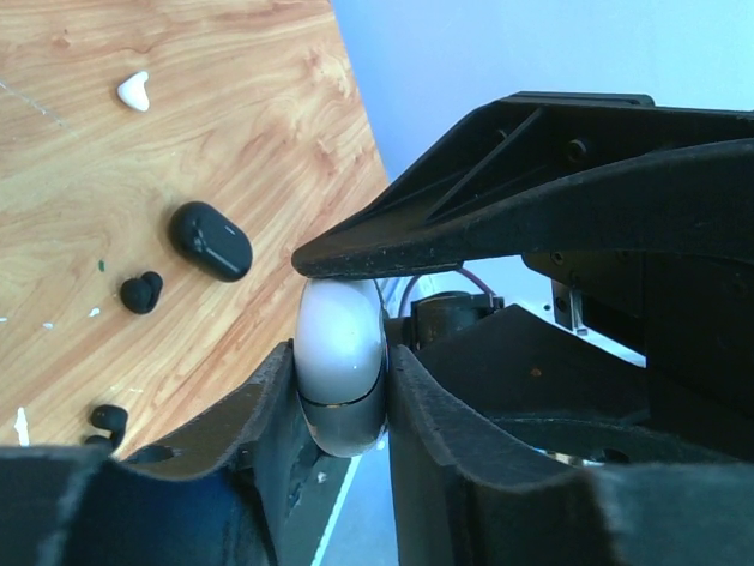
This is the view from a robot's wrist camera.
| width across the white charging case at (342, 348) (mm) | 22 |
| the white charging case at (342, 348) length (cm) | 4.5 |
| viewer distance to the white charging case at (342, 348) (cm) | 12.3 |
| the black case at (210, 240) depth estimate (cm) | 32.1 |
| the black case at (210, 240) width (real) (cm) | 3.5 |
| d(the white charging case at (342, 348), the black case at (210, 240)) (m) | 0.219 |
